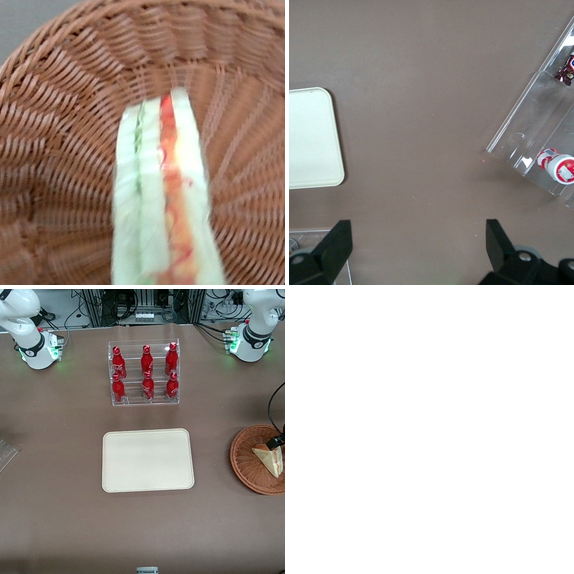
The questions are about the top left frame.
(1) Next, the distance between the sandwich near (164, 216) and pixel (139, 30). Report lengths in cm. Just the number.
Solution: 13.0
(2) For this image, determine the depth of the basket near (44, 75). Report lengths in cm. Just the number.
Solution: 26.0
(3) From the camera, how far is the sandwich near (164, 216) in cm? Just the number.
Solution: 18.4
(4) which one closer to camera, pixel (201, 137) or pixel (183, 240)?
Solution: pixel (183, 240)
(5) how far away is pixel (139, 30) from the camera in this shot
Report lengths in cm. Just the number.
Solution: 25.7
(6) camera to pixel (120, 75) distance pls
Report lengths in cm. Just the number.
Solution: 28.6
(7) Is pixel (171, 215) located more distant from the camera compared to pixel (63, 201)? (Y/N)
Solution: N.
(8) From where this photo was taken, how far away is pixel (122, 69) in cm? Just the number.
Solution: 28.2
